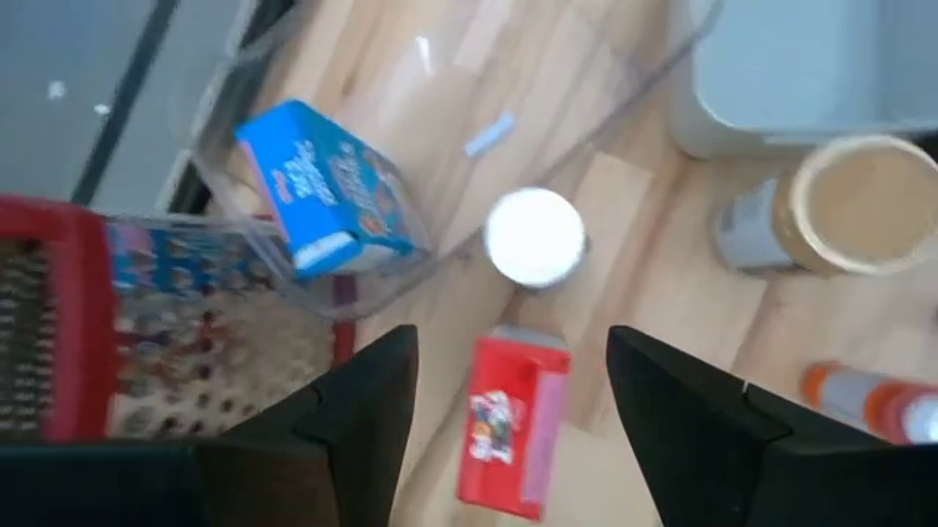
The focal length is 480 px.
1. If the photo were mistakenly rotated 180 degrees and then flipped left-to-right, which side of centre would the metal grater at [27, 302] be on, left or right?
left
2. With pixel columns counted from the left edge, is the centre column minus the metal grater's column negative or positive?
positive
